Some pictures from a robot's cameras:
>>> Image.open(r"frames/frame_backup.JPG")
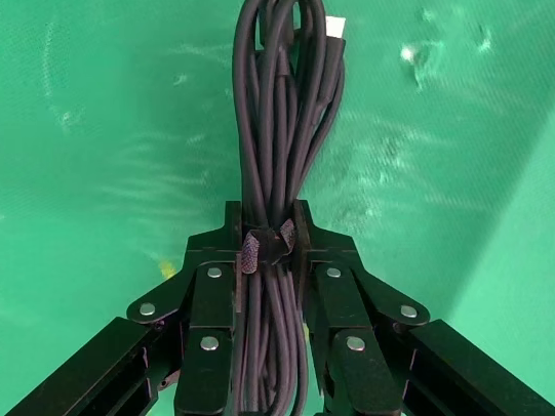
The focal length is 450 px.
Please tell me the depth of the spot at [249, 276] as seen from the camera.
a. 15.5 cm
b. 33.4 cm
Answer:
a.
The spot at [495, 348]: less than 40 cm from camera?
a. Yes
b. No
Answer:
a.
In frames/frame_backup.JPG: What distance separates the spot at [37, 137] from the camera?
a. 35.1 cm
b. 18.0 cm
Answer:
b.
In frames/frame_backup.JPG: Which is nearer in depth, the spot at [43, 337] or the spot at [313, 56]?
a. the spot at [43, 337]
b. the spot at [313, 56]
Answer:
b.
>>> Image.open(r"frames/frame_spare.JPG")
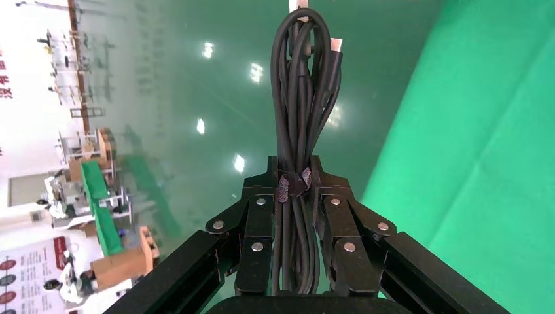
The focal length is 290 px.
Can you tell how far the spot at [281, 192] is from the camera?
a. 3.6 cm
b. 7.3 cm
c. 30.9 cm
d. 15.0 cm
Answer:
d.
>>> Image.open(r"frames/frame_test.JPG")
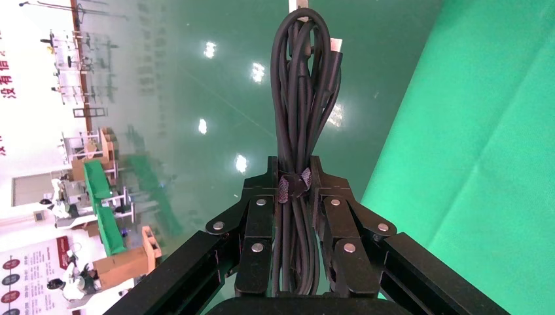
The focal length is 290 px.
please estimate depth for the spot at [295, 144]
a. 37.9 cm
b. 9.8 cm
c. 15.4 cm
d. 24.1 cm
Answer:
c.
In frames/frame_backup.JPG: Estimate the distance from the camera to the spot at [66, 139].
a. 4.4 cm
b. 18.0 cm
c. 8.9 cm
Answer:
b.
